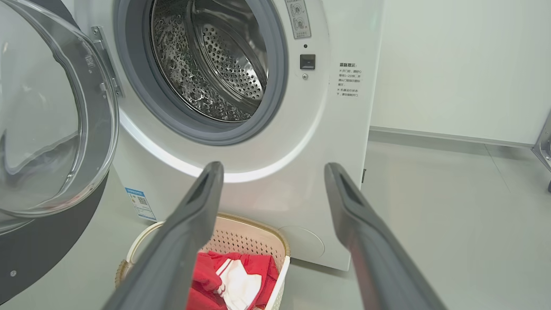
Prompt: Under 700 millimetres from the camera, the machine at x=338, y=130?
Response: Yes

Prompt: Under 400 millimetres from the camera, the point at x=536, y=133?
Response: No

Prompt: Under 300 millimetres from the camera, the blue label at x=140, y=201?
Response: No

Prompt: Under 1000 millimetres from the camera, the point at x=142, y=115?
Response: Yes

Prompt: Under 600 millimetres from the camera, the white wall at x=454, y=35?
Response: No

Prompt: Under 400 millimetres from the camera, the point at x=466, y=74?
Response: No

